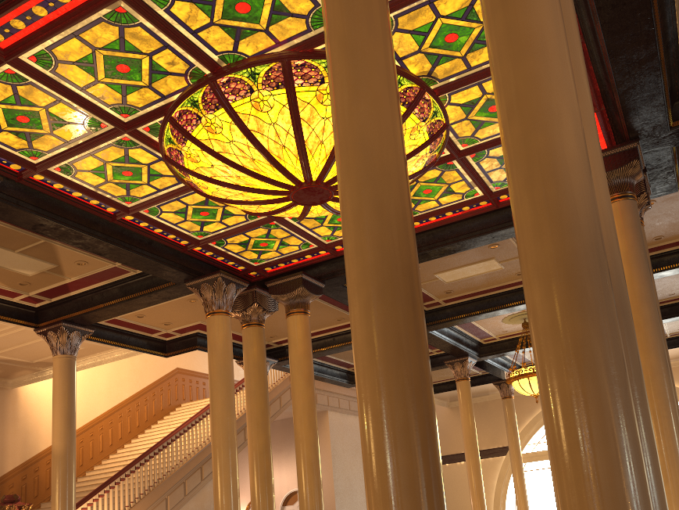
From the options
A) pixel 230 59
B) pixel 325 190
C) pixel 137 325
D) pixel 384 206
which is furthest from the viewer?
pixel 137 325

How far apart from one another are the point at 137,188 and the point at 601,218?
5.86m

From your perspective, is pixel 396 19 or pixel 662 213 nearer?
pixel 396 19

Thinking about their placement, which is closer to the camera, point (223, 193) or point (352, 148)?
point (352, 148)

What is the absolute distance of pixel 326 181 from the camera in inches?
279

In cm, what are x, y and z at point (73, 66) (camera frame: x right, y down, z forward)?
(-222, -153, 612)

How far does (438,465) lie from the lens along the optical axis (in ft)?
9.25

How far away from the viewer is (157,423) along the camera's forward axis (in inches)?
770

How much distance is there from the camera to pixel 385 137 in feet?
11.0

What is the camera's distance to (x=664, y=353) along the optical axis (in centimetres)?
678

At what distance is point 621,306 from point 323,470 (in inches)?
713

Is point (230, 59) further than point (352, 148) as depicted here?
Yes

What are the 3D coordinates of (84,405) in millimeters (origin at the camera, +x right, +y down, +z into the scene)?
(-6518, 3887, 17589)

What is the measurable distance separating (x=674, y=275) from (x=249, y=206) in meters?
9.15

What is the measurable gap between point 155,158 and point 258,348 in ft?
12.5

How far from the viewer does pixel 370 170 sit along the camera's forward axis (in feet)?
10.7

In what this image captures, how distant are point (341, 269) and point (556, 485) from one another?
8.00 meters

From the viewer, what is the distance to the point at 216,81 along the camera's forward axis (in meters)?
6.27

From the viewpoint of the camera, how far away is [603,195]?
141 inches

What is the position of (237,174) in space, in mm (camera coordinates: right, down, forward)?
(-1011, -773, 7038)

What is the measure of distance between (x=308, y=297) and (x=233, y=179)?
3477 millimetres

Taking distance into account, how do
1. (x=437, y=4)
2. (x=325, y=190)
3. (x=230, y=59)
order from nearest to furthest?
(x=437, y=4), (x=230, y=59), (x=325, y=190)

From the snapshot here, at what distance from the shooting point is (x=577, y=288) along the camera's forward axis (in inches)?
103
